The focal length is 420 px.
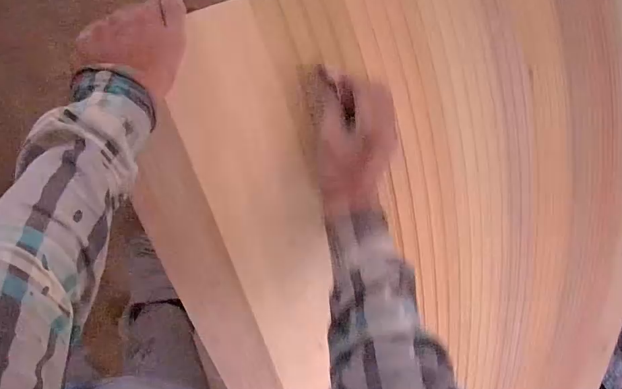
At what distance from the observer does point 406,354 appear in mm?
343

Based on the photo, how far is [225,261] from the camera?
430 millimetres

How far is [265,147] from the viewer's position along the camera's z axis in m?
0.41

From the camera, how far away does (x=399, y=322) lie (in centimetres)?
35.4

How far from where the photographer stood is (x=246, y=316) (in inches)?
18.17

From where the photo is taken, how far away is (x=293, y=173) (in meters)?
0.43

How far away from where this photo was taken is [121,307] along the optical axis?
0.75m

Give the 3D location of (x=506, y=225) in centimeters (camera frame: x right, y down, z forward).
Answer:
(30.0, 3.5, 58.0)

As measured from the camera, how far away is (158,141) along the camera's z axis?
366 millimetres

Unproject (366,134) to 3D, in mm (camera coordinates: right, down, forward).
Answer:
(52, -56, 380)

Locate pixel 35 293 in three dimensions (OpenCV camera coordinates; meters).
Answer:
(-0.140, 0.048, 0.173)

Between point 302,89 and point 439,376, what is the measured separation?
0.30 metres

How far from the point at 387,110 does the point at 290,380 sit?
368mm

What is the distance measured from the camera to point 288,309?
482 millimetres
